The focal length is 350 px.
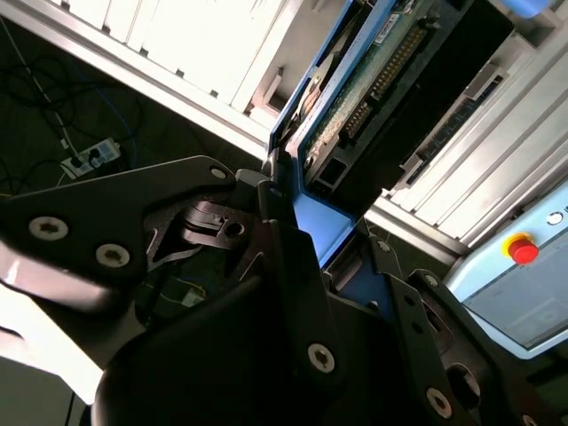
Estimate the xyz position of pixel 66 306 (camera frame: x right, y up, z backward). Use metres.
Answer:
(-0.041, -0.018, -0.065)

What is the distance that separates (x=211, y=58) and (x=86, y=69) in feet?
3.38

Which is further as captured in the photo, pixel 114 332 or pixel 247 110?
pixel 247 110

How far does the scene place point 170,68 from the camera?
0.36m

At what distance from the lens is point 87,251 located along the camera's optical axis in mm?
67

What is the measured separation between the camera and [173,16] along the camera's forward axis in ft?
1.10

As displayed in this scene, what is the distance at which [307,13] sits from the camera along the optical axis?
328 millimetres

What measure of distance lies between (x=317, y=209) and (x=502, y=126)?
35.9cm

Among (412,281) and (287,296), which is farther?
(412,281)

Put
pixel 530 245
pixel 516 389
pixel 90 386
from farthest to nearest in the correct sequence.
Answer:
pixel 530 245, pixel 516 389, pixel 90 386

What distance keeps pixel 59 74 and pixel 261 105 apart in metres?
1.12

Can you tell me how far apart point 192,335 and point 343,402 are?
3.1 centimetres

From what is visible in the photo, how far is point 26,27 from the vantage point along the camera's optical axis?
13.36 inches

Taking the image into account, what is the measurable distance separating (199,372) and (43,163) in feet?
5.07

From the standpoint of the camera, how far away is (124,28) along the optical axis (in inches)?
13.43

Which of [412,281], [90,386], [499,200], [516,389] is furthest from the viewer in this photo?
[499,200]

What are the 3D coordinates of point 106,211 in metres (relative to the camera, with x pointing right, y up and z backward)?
(-0.039, 0.000, -0.077)

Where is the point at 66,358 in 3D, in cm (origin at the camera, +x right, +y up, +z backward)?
(-4.1, -2.8, -6.5)

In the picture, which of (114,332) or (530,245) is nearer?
(114,332)

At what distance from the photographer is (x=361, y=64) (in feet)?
0.45

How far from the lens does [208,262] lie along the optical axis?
1491 millimetres

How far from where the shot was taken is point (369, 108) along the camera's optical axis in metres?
0.12

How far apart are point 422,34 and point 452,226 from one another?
395 millimetres
